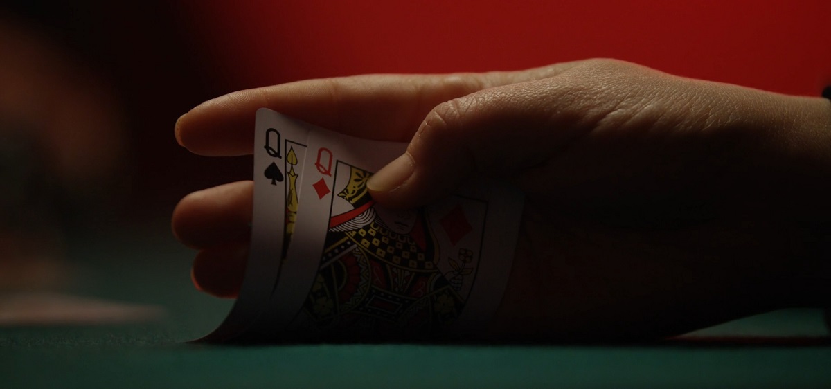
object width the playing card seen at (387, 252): 6 cm
